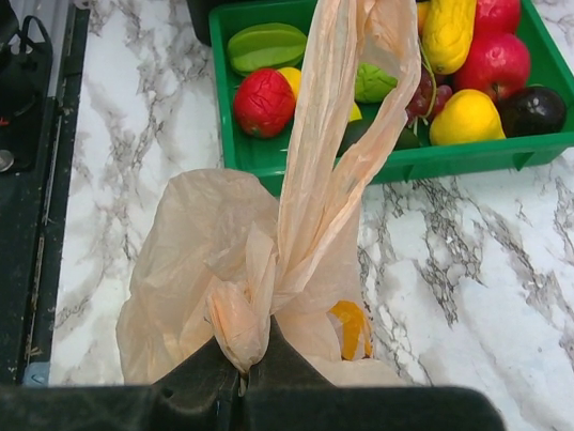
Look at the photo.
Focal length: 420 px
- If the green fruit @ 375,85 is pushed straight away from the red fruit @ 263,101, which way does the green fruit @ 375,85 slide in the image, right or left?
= right
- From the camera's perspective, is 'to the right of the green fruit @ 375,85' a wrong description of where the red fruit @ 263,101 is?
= yes
